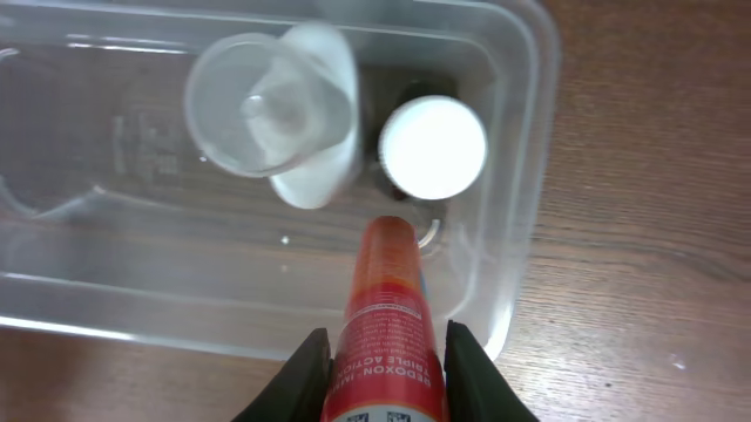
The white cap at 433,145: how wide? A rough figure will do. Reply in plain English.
3 cm, roughly.

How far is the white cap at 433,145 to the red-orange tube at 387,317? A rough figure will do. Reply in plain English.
approx 5 cm

